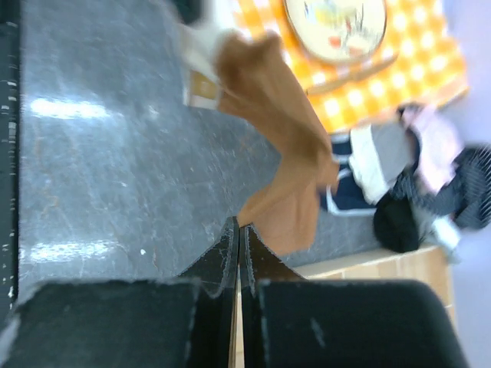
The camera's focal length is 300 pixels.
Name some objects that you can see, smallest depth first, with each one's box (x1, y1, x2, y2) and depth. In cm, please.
- gray cloth: [371, 123, 414, 188], 48.6 cm
- white cloth: [349, 125, 390, 204], 49.4 cm
- black cloth: [373, 193, 420, 253], 50.3 cm
- wooden utensil: [305, 54, 398, 95], 50.8 cm
- round plate: [284, 0, 387, 64], 50.8 cm
- black cloth: [319, 164, 375, 212], 51.5 cm
- pink cloth: [402, 106, 464, 194], 51.9 cm
- white cloth: [411, 204, 461, 263], 52.3 cm
- black cloth: [454, 145, 491, 229], 52.8 cm
- yellow checkered cloth: [232, 0, 468, 133], 56.9 cm

